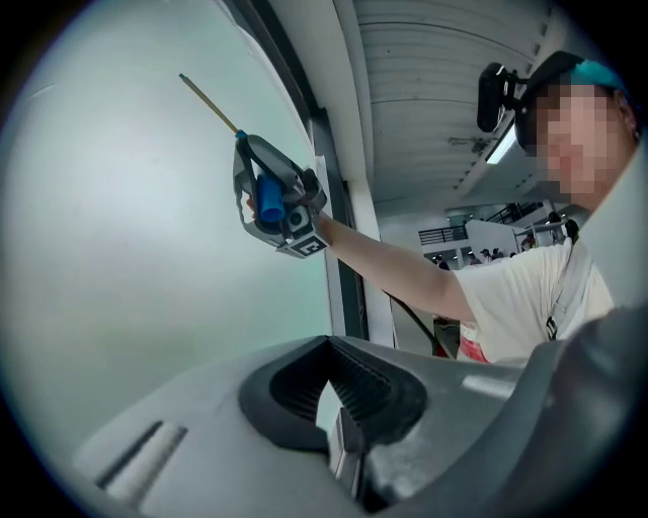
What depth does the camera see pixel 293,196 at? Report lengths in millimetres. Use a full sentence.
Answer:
The estimated depth of pixel 293,196 from the camera is 211 mm.
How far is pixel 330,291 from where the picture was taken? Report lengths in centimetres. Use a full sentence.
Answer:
In camera coordinates, pixel 330,291 has a depth of 62.7 cm.
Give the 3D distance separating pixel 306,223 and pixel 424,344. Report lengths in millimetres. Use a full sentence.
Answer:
distance from pixel 306,223 to pixel 424,344 is roughly 1708 mm
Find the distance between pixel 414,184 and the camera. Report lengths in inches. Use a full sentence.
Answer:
The estimated depth of pixel 414,184 from the camera is 87.8 in.
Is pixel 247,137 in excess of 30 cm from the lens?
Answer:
no
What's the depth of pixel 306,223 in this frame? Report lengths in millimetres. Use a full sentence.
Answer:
Pixel 306,223 lies at roughly 201 mm from the camera.
